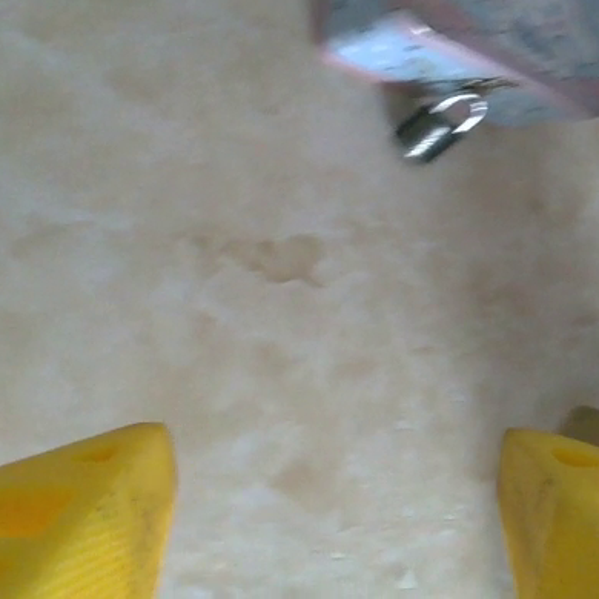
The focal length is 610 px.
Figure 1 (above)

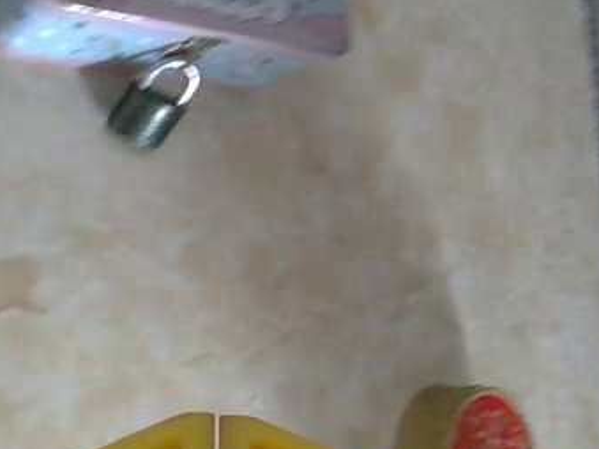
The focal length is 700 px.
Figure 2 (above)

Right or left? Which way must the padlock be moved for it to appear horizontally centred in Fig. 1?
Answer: left
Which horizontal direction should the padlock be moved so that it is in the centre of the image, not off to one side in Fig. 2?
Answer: right
